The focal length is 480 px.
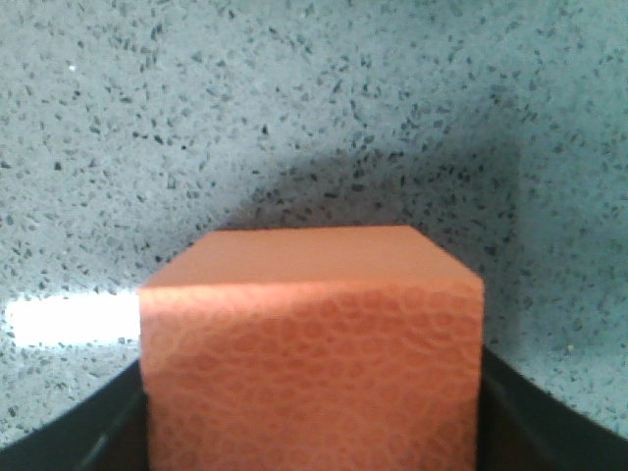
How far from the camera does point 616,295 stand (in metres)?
0.150

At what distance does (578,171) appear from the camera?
0.474 ft

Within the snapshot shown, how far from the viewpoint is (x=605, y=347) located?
15.2 centimetres

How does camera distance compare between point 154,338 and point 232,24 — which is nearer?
point 154,338

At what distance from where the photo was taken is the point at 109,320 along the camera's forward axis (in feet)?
0.479

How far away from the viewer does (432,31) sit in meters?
0.138

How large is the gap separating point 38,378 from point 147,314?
0.092m

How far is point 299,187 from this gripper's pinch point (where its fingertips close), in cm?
5.0

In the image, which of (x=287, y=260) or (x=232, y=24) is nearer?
(x=287, y=260)

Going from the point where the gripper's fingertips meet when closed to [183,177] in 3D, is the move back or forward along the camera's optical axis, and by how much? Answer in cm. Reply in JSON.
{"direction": "forward", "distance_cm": 2.5}

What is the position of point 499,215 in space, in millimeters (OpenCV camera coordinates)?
(57, -3, 145)

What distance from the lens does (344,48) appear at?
0.138 meters

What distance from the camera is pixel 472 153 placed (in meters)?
0.143

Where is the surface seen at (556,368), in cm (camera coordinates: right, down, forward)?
(7.7, 4.5, 15.2)

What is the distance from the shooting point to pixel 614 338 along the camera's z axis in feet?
0.498

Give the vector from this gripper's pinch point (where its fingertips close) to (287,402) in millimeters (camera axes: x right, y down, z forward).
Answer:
(-7, -1, -33)

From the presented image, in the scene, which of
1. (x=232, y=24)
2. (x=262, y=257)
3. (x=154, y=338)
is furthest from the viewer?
(x=232, y=24)

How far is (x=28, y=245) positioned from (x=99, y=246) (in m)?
0.020

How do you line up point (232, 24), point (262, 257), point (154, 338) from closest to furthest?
point (154, 338) < point (262, 257) < point (232, 24)

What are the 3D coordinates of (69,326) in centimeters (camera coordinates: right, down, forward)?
(-7.2, 3.1, 14.6)

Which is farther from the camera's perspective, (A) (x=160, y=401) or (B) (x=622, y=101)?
(B) (x=622, y=101)

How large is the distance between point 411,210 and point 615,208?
0.061 metres

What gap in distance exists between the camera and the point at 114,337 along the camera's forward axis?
0.482 feet

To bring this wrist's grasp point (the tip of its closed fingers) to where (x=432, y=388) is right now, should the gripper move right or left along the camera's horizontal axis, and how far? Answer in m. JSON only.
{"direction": "right", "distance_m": 0.018}

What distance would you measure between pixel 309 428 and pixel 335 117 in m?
0.087

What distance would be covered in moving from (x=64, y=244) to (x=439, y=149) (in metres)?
0.113

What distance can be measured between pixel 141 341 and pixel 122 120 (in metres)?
0.079
